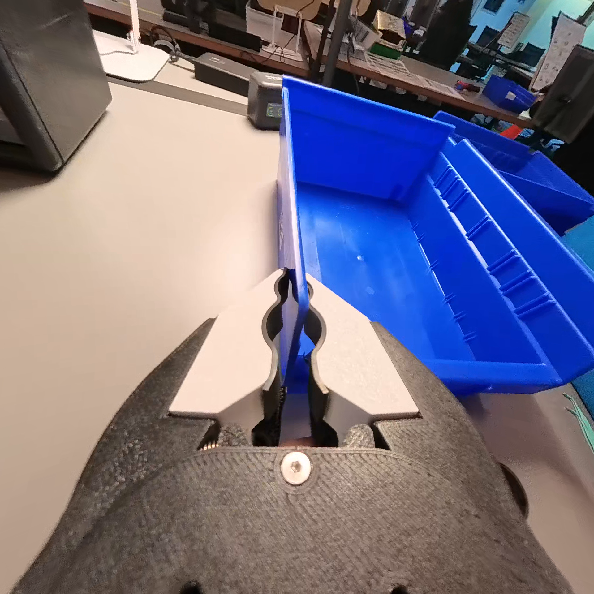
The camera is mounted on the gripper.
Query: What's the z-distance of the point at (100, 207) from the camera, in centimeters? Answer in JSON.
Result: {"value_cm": 23.3}
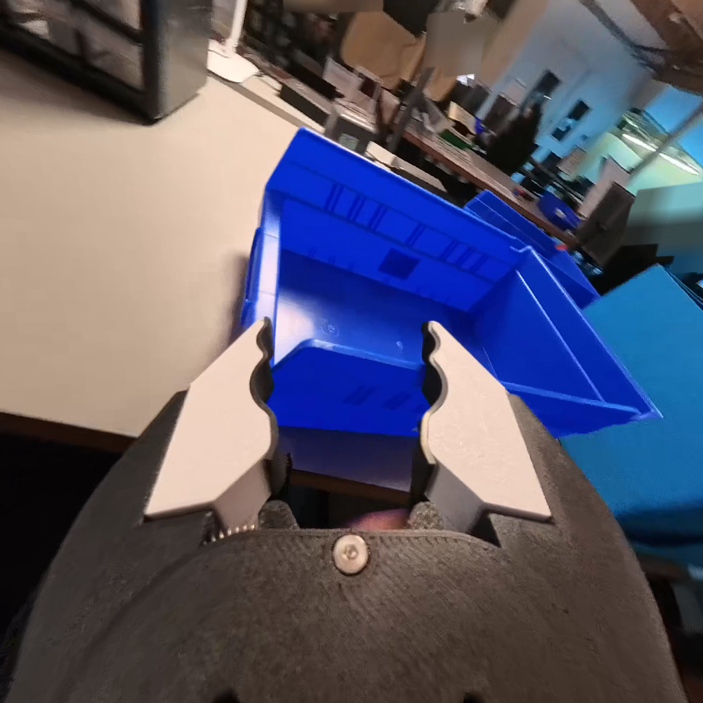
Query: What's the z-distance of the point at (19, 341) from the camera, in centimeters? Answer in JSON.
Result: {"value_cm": 15.2}
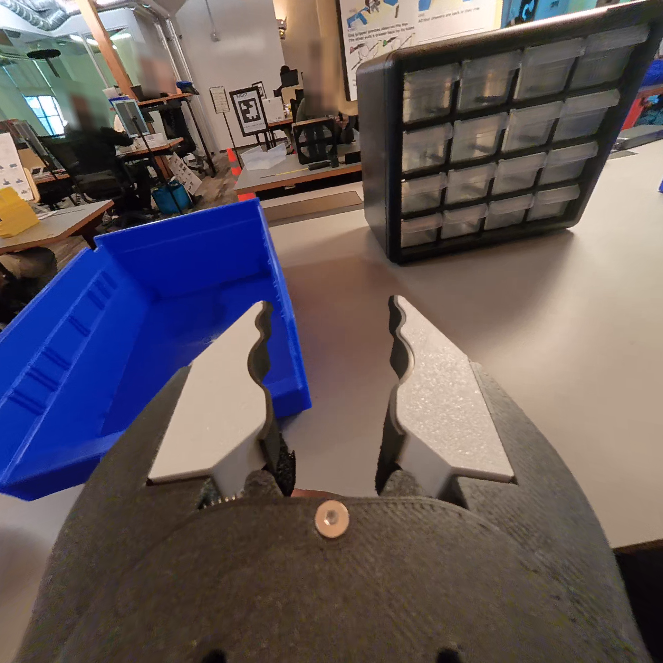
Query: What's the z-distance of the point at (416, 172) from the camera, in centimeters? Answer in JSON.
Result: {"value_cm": 31.9}
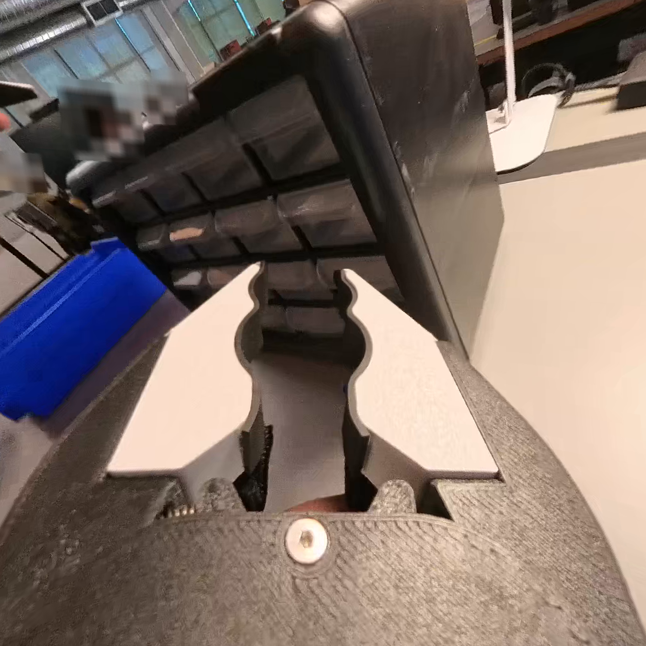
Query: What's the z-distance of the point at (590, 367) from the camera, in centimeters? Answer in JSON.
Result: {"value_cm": 20.9}
